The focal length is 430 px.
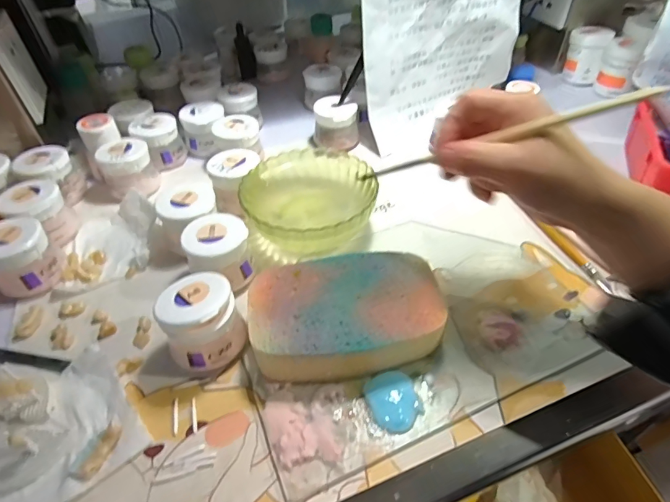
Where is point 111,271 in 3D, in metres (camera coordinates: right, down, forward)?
(-0.198, 0.018, 0.384)

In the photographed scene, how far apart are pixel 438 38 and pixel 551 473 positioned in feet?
1.569

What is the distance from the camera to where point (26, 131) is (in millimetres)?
486

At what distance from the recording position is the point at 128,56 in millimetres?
631

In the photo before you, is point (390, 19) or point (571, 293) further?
point (390, 19)

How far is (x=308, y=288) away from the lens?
1.020ft

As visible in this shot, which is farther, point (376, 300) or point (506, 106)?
point (376, 300)

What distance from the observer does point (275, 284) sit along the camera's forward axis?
315 mm

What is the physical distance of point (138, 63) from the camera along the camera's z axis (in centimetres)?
63.2

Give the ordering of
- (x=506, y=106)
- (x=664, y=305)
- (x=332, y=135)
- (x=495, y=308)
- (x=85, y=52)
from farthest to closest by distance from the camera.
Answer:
(x=85, y=52), (x=332, y=135), (x=495, y=308), (x=506, y=106), (x=664, y=305)

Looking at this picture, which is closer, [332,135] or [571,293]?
[571,293]

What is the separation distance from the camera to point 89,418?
11.24 inches

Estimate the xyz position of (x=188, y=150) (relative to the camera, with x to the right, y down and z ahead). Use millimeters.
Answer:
(-176, -121, 518)

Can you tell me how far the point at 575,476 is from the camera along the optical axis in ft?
1.362

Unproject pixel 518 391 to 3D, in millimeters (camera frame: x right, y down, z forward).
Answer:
(125, 96, 285)

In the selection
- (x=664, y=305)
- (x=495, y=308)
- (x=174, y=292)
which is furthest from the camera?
(x=495, y=308)

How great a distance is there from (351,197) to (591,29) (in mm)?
499

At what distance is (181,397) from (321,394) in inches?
3.78

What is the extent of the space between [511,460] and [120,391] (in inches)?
10.24

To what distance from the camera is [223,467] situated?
26.0cm

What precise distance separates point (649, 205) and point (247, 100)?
0.443 metres

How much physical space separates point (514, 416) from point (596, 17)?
63.9 cm

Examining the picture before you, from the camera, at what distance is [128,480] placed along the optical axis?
25.7 cm
